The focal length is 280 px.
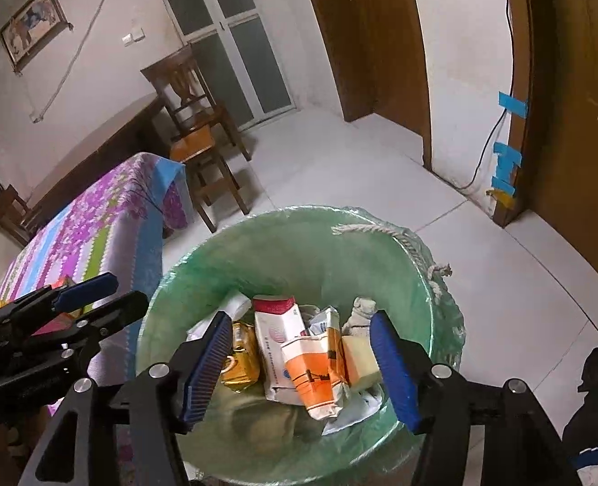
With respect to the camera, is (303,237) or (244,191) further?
(244,191)

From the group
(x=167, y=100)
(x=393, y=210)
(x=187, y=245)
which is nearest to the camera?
(x=393, y=210)

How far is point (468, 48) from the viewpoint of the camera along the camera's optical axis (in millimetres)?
648

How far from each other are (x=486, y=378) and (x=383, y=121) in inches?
67.45

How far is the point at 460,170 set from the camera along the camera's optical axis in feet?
3.553

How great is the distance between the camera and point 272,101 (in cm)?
221.7

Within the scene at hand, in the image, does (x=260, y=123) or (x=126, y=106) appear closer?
(x=126, y=106)

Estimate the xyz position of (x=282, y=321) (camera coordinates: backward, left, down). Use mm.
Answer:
(-293, 18, 85)

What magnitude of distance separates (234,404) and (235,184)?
1379 millimetres

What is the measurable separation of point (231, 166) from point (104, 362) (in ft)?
6.157

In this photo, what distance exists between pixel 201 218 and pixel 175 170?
0.963 metres

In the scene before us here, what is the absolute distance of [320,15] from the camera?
1297 mm

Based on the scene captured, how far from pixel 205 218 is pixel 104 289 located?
132.6 cm

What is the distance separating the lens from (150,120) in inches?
44.34

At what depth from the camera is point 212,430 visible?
0.607 ft

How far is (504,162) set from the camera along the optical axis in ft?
2.590

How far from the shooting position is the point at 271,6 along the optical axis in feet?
5.225

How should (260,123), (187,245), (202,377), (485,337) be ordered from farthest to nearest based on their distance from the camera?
1. (260,123)
2. (187,245)
3. (485,337)
4. (202,377)

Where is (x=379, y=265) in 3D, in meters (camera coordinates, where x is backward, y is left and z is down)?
(-0.233, -0.069, 0.020)

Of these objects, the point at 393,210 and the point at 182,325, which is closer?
the point at 182,325

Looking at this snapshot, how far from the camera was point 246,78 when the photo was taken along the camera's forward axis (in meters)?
1.997

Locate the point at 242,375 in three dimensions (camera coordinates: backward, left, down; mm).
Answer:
(-217, 49, 114)

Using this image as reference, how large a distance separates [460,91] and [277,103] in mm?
1765
